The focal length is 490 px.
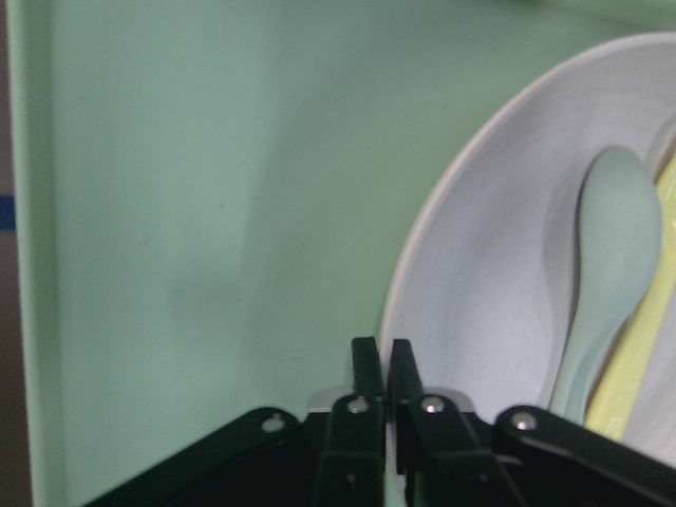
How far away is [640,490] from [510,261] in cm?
9.0

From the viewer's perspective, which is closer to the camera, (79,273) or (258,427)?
(258,427)

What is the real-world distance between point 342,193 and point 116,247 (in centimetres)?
6.7

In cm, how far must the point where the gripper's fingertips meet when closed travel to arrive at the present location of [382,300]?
2.4

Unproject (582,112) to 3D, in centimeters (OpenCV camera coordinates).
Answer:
(7.8, -4.6, 16.4)

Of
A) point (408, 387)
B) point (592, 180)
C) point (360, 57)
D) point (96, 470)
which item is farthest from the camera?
point (592, 180)

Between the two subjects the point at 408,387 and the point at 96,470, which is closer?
the point at 96,470

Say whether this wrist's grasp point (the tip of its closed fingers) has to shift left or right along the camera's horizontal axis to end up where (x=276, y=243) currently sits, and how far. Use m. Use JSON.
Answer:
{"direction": "left", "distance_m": 0.033}

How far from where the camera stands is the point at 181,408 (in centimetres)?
15.4

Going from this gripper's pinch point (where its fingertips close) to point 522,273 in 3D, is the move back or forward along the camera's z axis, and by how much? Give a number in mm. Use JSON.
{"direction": "forward", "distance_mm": 19}

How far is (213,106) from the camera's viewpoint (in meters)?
0.14

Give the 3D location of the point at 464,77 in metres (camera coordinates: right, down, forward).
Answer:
(0.037, -0.056, 0.158)

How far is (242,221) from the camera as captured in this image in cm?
14.6

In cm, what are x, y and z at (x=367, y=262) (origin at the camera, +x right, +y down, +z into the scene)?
(0.7, 0.4, 16.3)

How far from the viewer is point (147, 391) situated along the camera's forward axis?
0.15 metres

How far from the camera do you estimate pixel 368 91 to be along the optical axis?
0.486 ft

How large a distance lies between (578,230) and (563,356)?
5.0cm

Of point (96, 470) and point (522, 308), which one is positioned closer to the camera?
point (96, 470)

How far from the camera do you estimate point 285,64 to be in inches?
5.45

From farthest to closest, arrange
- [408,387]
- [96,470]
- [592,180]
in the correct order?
[592,180]
[408,387]
[96,470]

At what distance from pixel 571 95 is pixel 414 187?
2.26 inches

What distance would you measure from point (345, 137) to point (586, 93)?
80mm

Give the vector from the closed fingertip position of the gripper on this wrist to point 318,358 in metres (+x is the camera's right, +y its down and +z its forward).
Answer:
(-0.021, -0.003, 0.006)

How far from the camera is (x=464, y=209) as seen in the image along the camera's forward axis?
0.528 ft

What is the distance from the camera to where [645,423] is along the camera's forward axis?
22.6 centimetres

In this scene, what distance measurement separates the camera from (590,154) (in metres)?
0.17

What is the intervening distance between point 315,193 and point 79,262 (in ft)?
0.22
